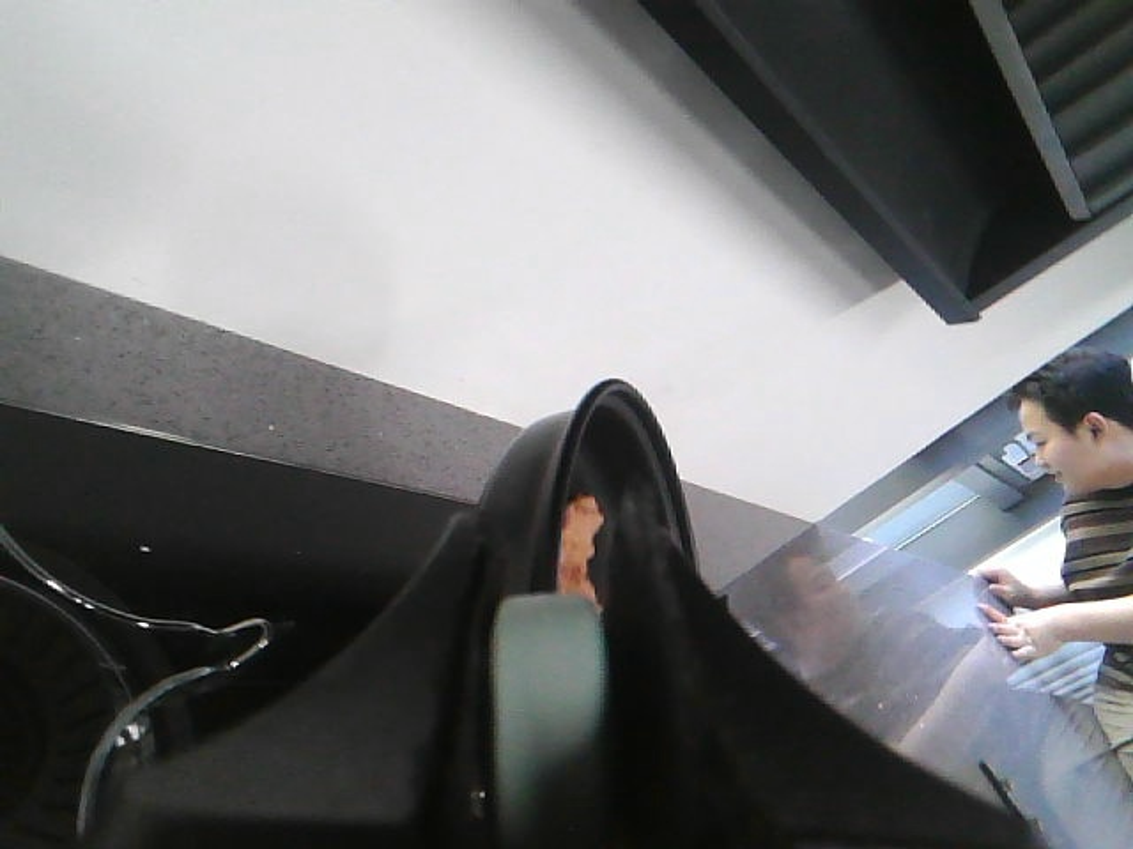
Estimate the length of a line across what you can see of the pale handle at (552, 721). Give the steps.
Real span ≈ 1.1 cm
Edge pixels: (493, 721), (602, 721)
Apparent span = 602 - 493 = 109 px
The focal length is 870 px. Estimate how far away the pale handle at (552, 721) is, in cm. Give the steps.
Depth = focal length × real span / apparent span = 870 × 1.1 / 109 = 8.8 cm
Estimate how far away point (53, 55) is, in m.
0.378
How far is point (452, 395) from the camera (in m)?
0.680
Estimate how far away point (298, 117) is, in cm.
44.2
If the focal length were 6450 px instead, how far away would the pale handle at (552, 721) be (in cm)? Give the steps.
Depth = focal length × real span / apparent span = 6450 × 1.1 / 109 = 65.1 cm
